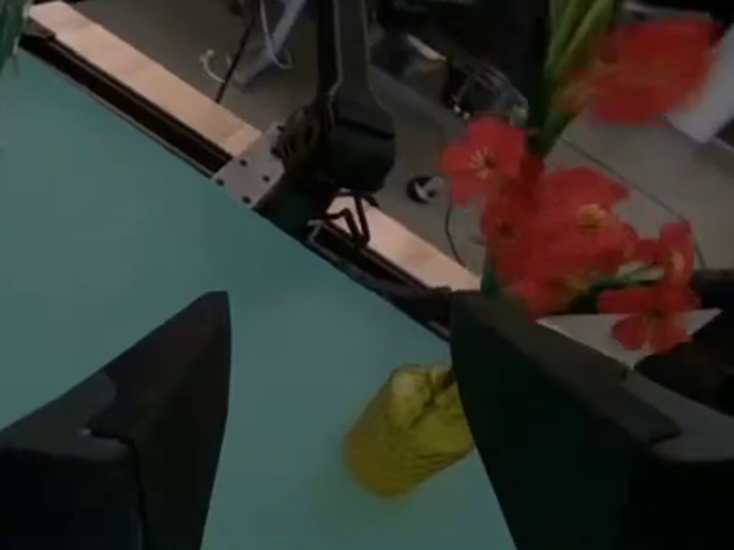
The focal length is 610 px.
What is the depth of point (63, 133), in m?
0.57
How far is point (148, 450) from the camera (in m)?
0.06
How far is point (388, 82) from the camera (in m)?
2.71
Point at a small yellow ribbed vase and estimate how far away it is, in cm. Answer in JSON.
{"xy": [409, 439], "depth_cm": 40.8}
